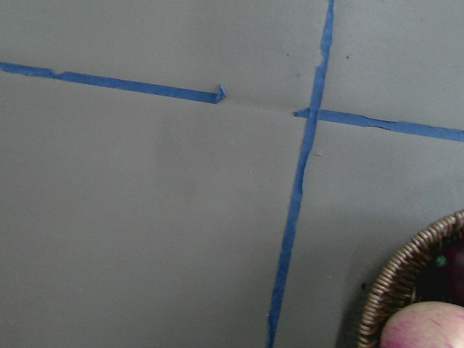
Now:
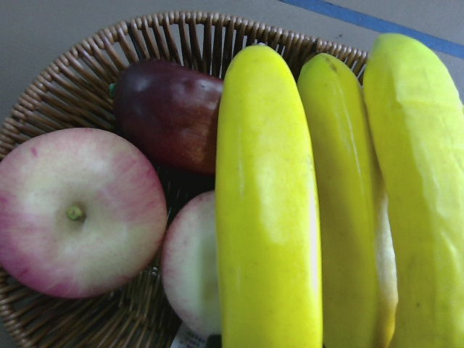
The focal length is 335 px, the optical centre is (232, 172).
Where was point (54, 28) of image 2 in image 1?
[353, 199]
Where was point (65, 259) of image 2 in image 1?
out of view
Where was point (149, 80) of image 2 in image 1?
out of view
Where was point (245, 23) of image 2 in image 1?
out of view
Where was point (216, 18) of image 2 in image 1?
out of view
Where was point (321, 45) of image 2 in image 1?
out of view
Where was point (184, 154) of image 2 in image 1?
out of view
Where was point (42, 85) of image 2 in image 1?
[394, 269]
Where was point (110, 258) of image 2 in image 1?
out of view
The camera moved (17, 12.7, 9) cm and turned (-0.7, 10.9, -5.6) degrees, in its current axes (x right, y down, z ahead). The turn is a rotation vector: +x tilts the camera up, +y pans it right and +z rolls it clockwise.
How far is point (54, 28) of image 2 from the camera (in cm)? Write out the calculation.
Same point in image 1: (353, 199)
Lens distortion: small
With the camera's turn undone = (353, 199) rotated by (0.7, -10.9, 5.6) degrees = (282, 202)
Disparity in x = 282 − 54 = 228 px
Pixels from centre = 282 − 232 = 50 px
Depth = (focal length × move right − pixels from centre × move ahead) / disparity = (335 × 17 − 50 × 9) / 228 = (5695 − 450) / 228 = 5245 / 228 = 23.0 cm
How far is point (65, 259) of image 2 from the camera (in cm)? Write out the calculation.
Same point in image 1: out of view, so can't triangulate
Estimated depth ≈ 14.1 cm
